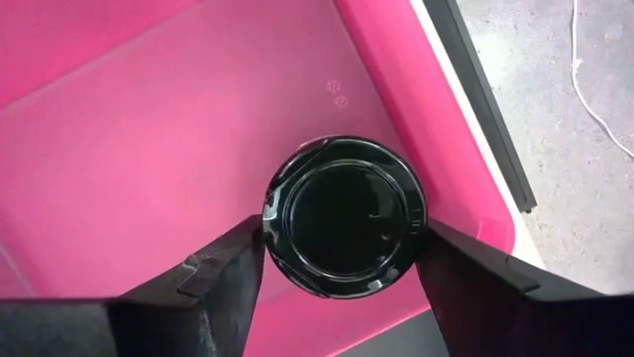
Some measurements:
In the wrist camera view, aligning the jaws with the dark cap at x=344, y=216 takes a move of 3 mm to the left and 14 mm up.
